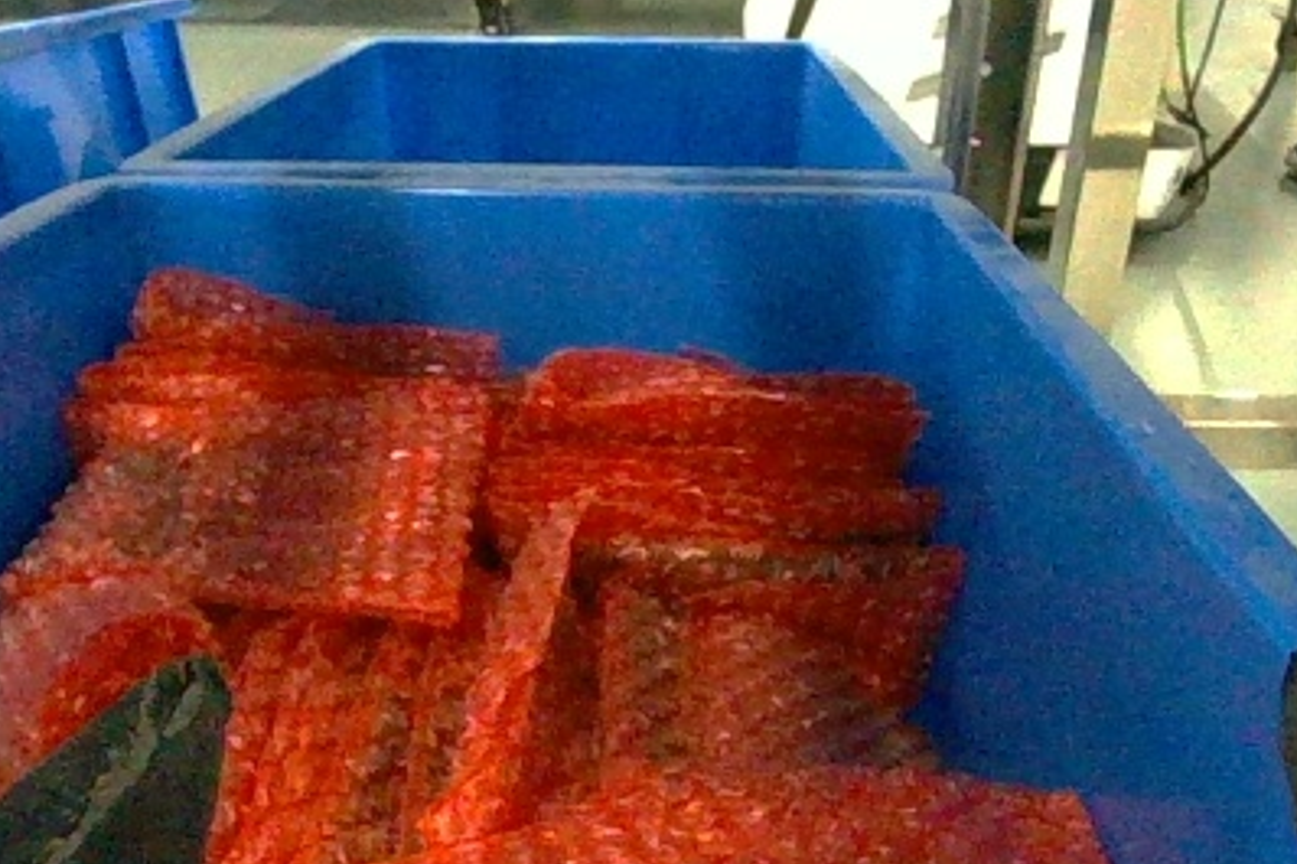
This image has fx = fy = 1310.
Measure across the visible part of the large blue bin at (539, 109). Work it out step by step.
Actual size ~ 34.9 cm
Edge pixels: (236, 106), (891, 114)
Apparent size = sqrt((891 - 236)**2 + (114 - 106)**2) = 655 px
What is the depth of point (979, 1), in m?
0.77
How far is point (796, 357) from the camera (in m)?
0.54
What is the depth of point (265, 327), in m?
0.48
